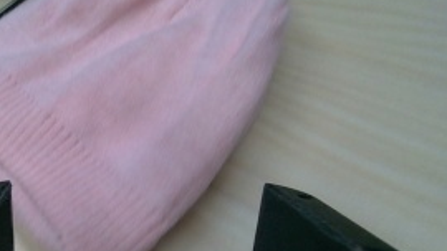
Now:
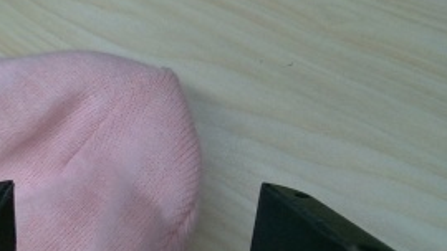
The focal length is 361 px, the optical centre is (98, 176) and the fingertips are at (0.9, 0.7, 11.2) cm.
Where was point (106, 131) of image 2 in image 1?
out of view
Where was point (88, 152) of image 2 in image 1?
[191, 7]
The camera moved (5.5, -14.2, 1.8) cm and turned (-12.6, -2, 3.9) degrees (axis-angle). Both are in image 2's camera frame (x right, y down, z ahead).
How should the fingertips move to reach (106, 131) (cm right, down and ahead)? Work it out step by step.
Match in image 1: out of view, so can't triangulate
Estimated depth: about 16.8 cm
Right of the camera = (x - centre x) * depth / focal length = (106 - 98) * 16.8 / 361 = 0.4 cm
Down from the camera = (y - centre y) * depth / focal length = (131 - 176) * 16.8 / 361 = -2.1 cm
Offset = (right, down, depth) - fingertips = (0.4, -2.1, 16.8) - (0.9, 0.7, 11.2) = (-0.5, -2.8, 5.6) cm
Between the fingers? no
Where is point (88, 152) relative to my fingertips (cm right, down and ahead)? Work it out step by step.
Match in image 1: (191, 7)
Lens distortion: small
Corrected for the turn = (191, 7) rotated by (12.6, 2, -3.9) degrees = (203, -113)
Parallax in y = -113 - 152 = -265 px
Pixels from centre = -113 - 176 = -289 px
Depth = (focal length * move down - pixels from centre * move ahead) / parallax = (361 * (-14.2) - (-289) * 1.8) / (-265) = (-5126.2 - (-520.2)) / (-265) = -4606 / (-265) = 17.4 cm
Right of the camera = (x - centre x) * depth / focal length = (88 - 98) * 17.4 / 361 = -0.5 cm
Down from the camera = (y - centre y) * depth / focal length = (152 - 176) * 17.4 / 361 = -1.2 cm
Offset = (right, down, depth) - fingertips = (-0.5, -1.2, 17.4) - (0.9, 0.7, 11.2) = (-1.4, -1.9, 6.2) cm
Between the fingers? no
